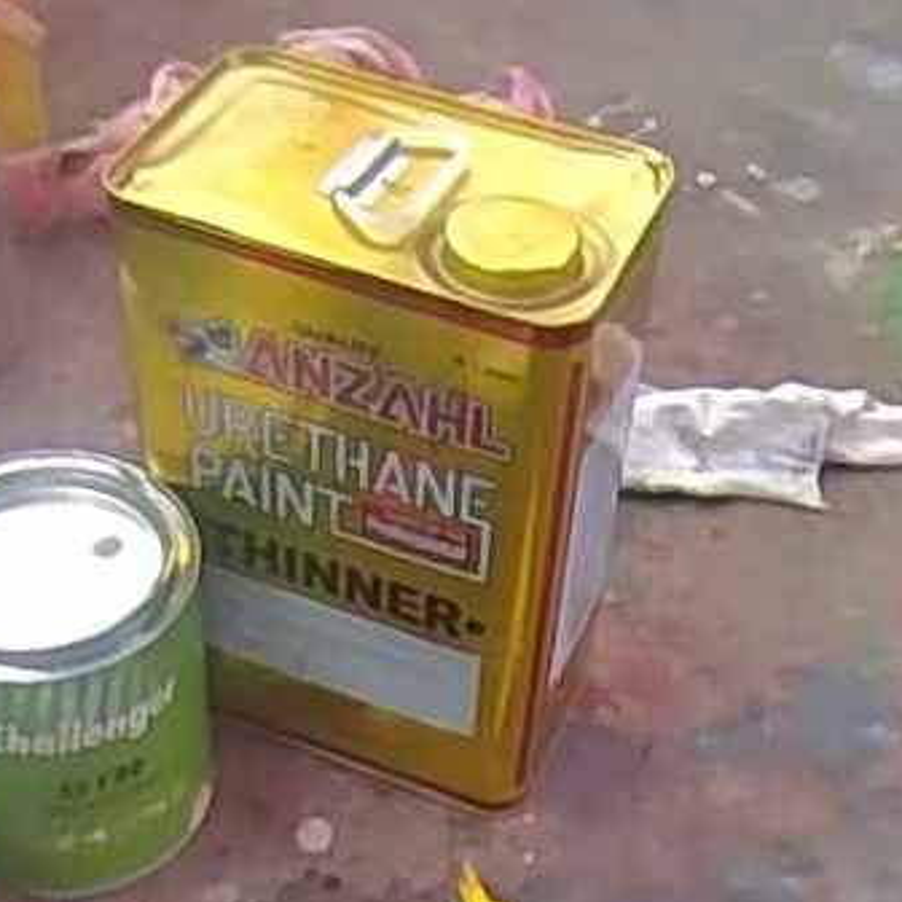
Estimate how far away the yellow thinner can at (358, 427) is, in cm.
64.1
